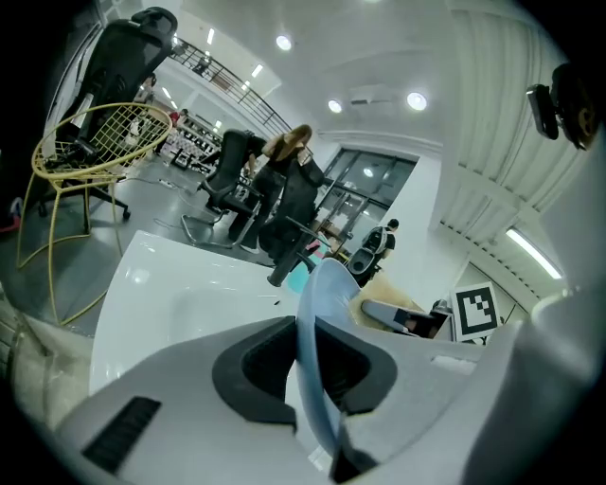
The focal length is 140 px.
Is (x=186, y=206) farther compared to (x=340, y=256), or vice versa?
(x=340, y=256)

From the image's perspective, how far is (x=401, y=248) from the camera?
10.494ft

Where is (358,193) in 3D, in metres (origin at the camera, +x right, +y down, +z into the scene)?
(1.870, -1.673, 4.383)

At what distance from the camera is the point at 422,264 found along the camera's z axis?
9.312 ft

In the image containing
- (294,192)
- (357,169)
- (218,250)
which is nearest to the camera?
(294,192)

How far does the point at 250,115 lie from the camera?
147.24 inches

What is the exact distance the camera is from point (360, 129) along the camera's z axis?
4.244 meters

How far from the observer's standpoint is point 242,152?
91.2 centimetres

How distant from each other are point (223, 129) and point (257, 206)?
4770mm

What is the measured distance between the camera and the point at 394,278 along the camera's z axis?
313.9 cm

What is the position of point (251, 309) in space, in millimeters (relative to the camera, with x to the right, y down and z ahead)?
(-104, 135, 275)

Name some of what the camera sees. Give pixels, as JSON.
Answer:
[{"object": "plate", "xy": [329, 289]}]

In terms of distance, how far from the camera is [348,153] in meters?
4.986

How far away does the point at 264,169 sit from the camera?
1.394 metres

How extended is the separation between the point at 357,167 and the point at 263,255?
4.882 metres

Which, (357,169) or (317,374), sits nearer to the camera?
(317,374)

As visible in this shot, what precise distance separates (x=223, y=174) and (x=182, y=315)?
49.49 inches

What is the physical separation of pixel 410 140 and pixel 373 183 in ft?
5.880
